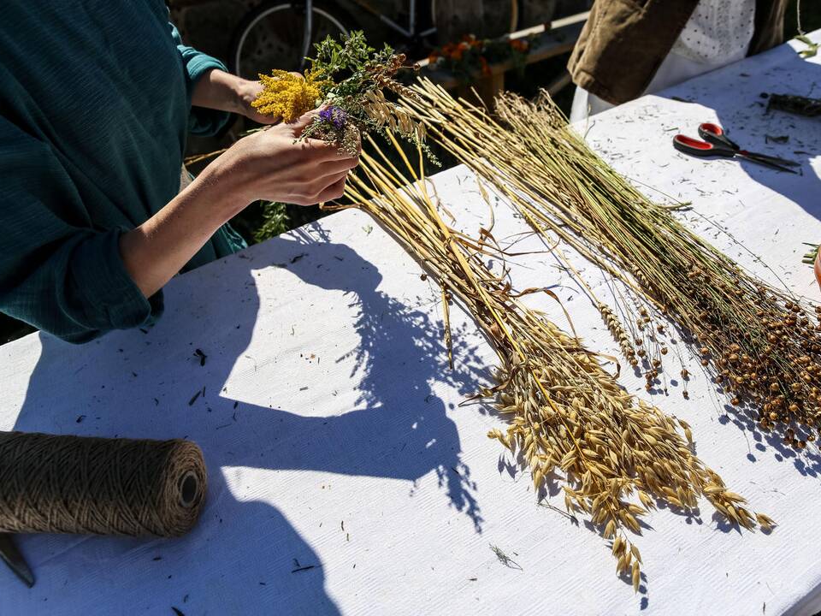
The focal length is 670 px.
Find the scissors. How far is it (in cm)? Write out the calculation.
Position in the image: (726, 149)
Edge pixels: (676, 136), (799, 166)
Span in pixels = √((799 − 676)² + (166 − 136)²) = 127 px
Actual span ≈ 20.6 cm
Depth = focal length × actual span ÷ span in pixels = 670 × 20.6 ÷ 127 = 108.7 cm
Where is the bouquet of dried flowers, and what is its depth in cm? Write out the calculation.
Position in the image: (343, 93)
Edge pixels: (263, 90), (411, 97)
Span in pixels = √((411 − 263)² + (97 − 90)²) = 148 px
Actual span ≈ 15.3 cm
Depth = focal length × actual span ÷ span in pixels = 670 × 15.3 ÷ 148 = 69.3 cm
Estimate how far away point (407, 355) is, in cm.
80.8
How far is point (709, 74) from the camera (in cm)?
128.9
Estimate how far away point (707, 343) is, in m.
0.789
